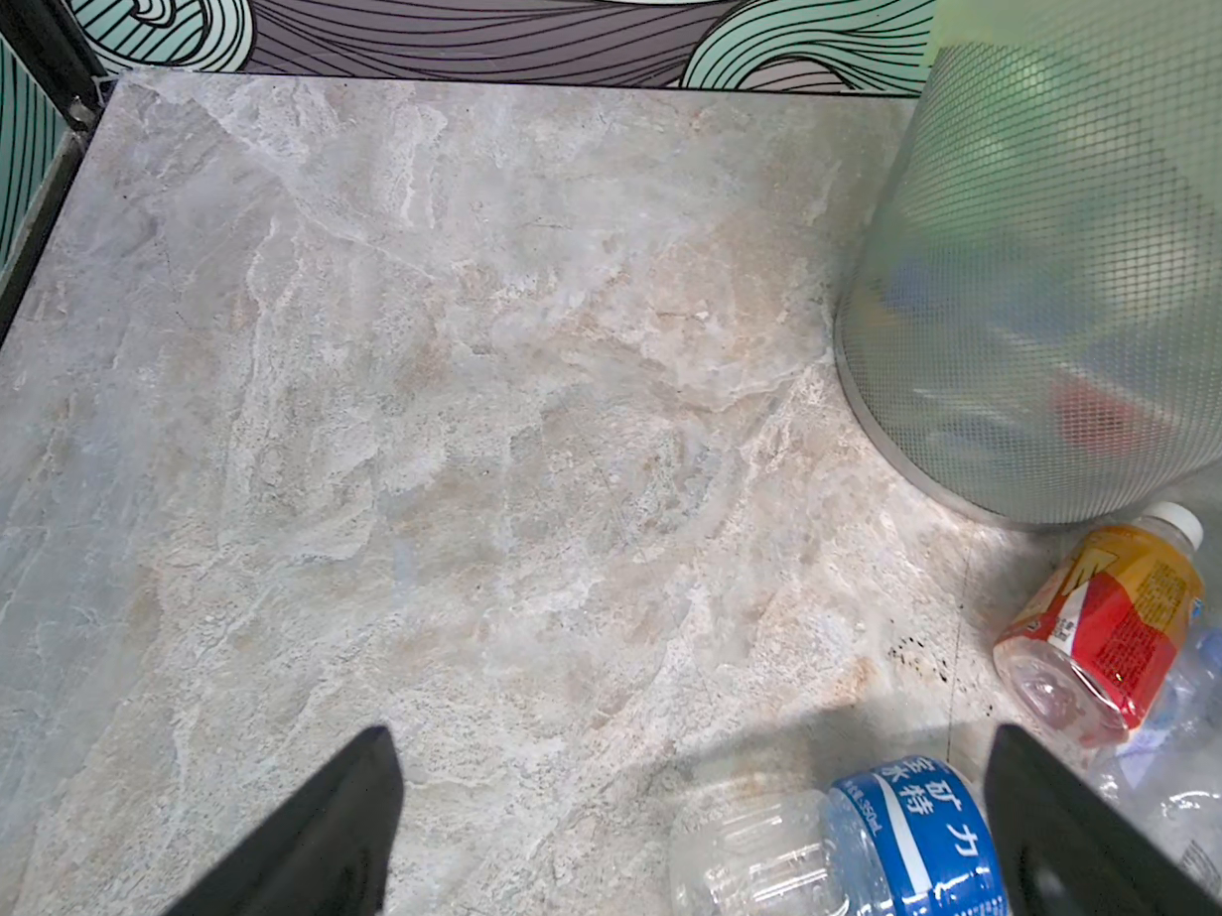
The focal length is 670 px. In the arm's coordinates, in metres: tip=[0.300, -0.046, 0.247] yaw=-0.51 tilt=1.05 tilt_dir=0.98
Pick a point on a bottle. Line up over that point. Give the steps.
Bottle: pixel (1087, 651)
Where the gripper would land: (621, 801)
Gap right in the picture ~ 0.202 m
Gap up in the picture ~ 0.052 m
Picture right, in the arm's axes = (cos(yaw), sin(yaw)) = (cos(-0.51), sin(-0.51)) = (0.873, -0.488)
Picture up, in the arm's axes = (-sin(yaw), cos(yaw)) = (0.488, 0.873)
Move = gap right * picture right + gap up * picture up = 0.202 * (0.873, -0.488) + 0.052 * (0.488, 0.873) = (0.202, -0.053) m
Target = tip + move = (0.300, -0.046) + (0.202, -0.053) = (0.502, -0.099) m
Distance to move = sqrt(0.202**2 + (-0.053)**2) = 0.209 m
Lined up before the move (within 0.02 m)? 0.209 >= 0.02, so no
